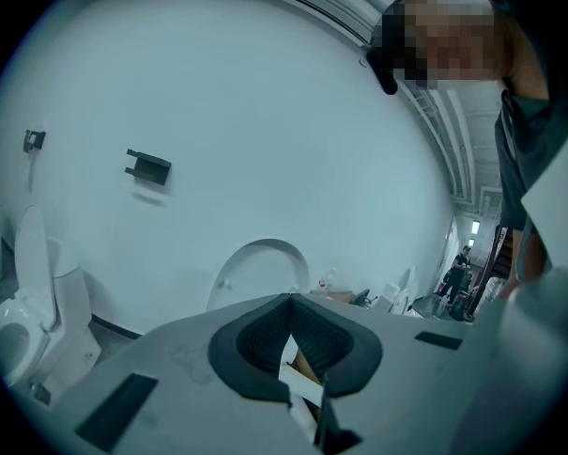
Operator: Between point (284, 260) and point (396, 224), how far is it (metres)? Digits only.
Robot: 1.128
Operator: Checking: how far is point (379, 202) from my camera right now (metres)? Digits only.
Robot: 0.897
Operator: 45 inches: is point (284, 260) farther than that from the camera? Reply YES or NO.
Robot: NO
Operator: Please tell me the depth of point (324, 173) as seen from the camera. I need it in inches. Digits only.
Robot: 27.3
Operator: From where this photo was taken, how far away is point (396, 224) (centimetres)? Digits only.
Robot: 103.8
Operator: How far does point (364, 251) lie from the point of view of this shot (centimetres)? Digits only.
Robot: 93.8
